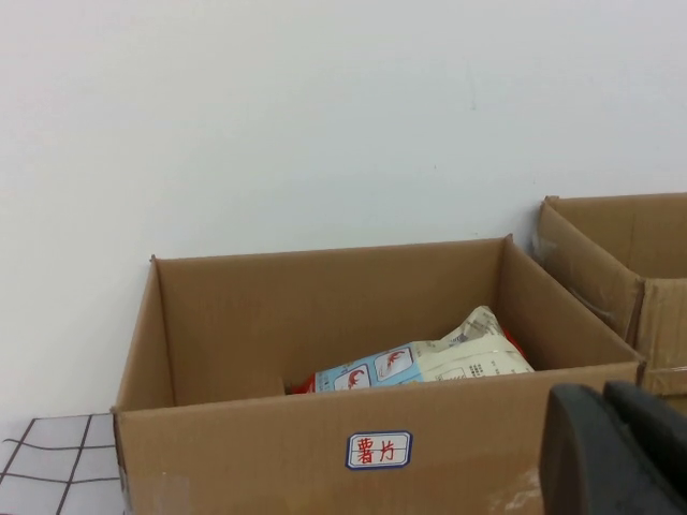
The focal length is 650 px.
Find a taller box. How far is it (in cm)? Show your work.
Position in the image: (213, 440)
Opposite edges: (122, 379), (636, 375)
Apparent span = √((636 - 122)² + (379 - 375)²) = 514 px
Actual span ≈ 30.3 cm
Depth = focal length · actual span / apparent span = 650 · 30.3 / 514 = 38.3 cm
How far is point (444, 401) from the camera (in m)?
0.368
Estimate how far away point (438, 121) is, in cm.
53.3
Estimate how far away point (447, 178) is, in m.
0.555
